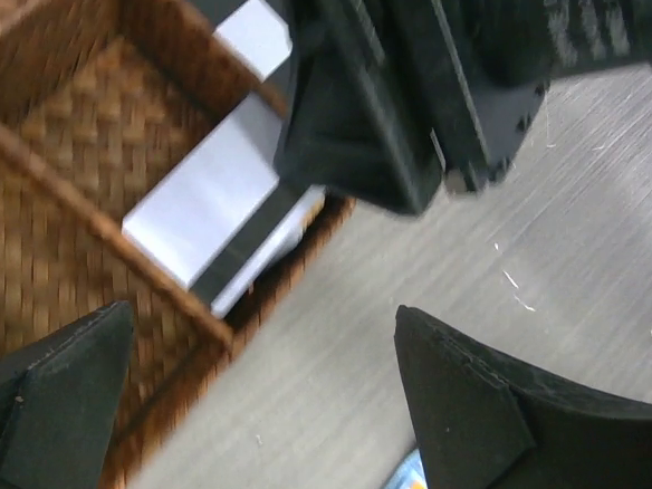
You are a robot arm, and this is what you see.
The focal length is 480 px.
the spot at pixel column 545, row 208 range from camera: 37.5 cm
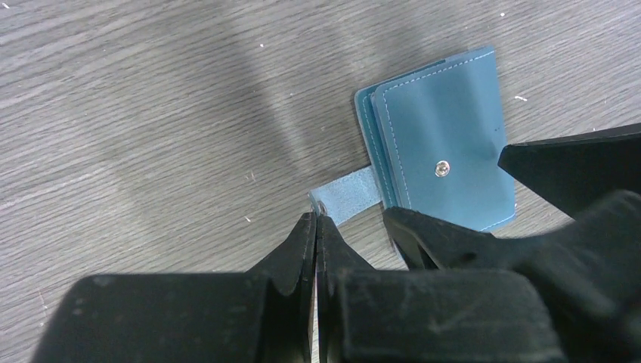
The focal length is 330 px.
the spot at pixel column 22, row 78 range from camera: 13.0 cm
